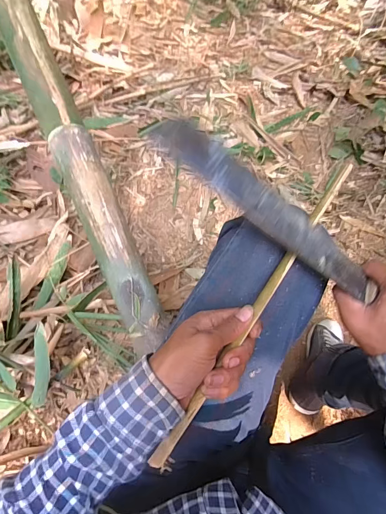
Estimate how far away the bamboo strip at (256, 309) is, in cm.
32.6
